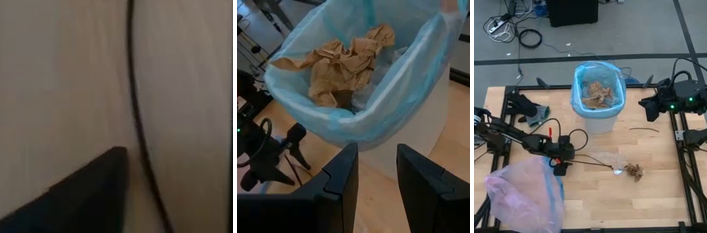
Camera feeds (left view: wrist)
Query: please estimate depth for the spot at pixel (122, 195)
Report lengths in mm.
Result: ~97 millimeters
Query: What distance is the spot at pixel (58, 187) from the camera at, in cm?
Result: ~8.0 centimeters
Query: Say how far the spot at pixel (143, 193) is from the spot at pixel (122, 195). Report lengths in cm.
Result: ~0.8 centimeters
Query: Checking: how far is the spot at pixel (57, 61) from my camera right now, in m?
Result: ~0.113 meters
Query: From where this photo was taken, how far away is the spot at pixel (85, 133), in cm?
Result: ~10.9 centimeters
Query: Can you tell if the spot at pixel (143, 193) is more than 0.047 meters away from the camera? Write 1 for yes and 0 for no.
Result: 1
